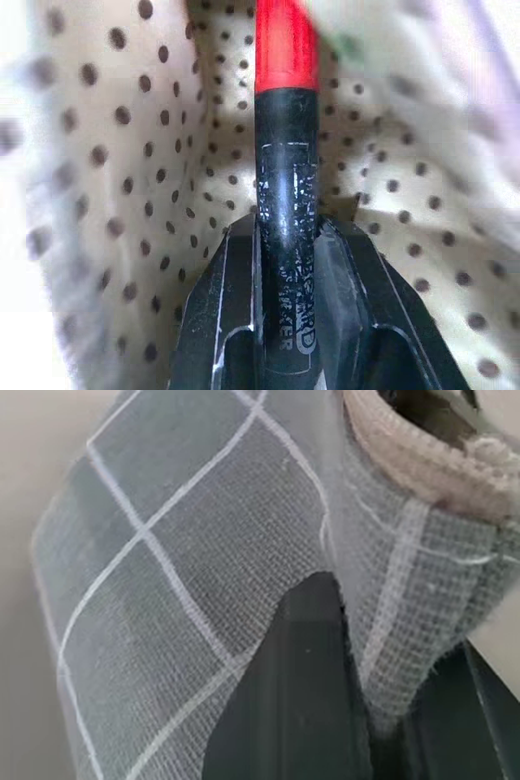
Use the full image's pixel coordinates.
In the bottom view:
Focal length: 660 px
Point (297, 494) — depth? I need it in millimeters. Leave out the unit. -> 114
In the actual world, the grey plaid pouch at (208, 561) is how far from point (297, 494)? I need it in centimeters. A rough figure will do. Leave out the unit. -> 2
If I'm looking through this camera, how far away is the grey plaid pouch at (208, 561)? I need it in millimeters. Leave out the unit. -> 127
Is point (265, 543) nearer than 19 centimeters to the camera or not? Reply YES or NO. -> YES
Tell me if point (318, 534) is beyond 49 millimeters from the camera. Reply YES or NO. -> YES
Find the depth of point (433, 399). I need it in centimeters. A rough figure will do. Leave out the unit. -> 16
